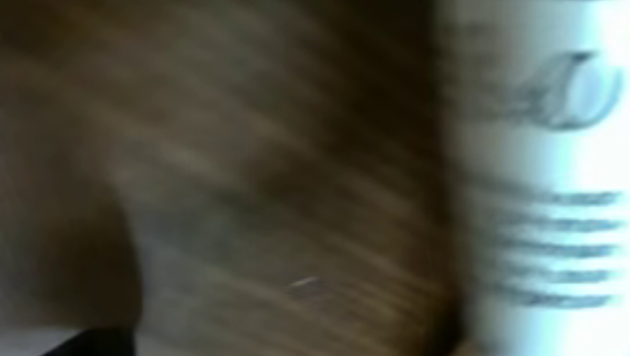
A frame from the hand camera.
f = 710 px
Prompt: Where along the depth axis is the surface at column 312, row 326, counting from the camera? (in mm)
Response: About 120 mm from the camera.

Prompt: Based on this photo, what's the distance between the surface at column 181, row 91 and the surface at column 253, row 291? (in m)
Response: roughly 0.034 m

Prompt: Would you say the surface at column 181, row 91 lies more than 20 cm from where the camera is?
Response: no

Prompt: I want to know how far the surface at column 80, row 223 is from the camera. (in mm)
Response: The depth is 105 mm.

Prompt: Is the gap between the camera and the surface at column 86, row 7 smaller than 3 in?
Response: no

